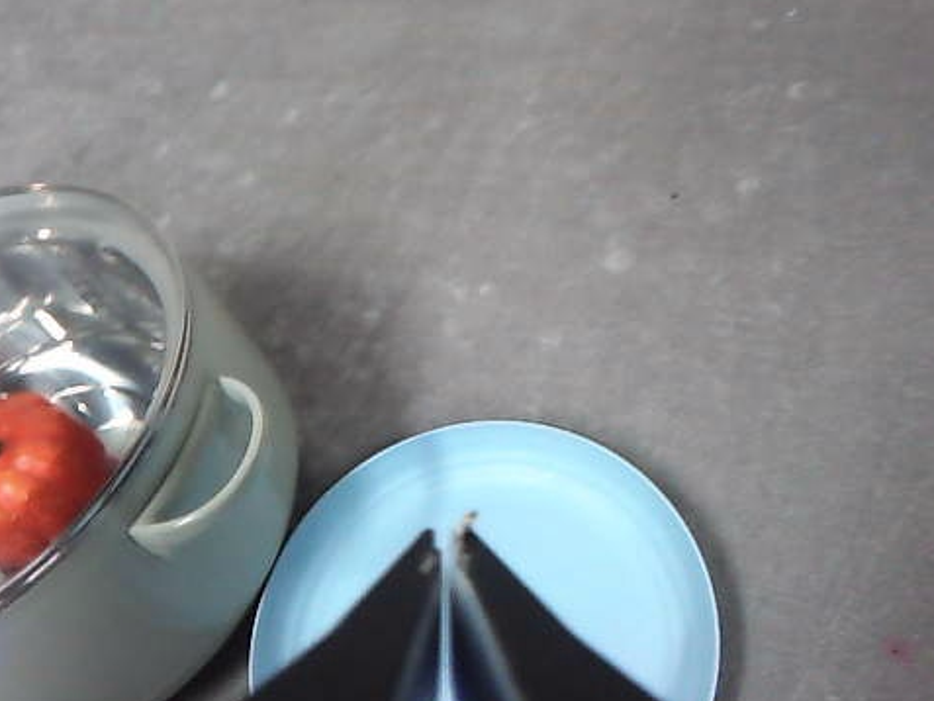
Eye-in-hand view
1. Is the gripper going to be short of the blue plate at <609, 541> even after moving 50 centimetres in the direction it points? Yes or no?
no
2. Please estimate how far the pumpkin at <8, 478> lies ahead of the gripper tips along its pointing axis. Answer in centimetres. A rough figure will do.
22 centimetres
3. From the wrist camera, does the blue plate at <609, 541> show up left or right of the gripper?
right
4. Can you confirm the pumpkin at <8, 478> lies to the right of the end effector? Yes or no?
no
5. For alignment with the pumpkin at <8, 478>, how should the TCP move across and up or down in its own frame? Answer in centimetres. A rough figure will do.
18 centimetres left, then 10 centimetres down
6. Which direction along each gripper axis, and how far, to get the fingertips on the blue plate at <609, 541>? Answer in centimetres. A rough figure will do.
7 centimetres right, then 14 centimetres down, then 23 centimetres forward
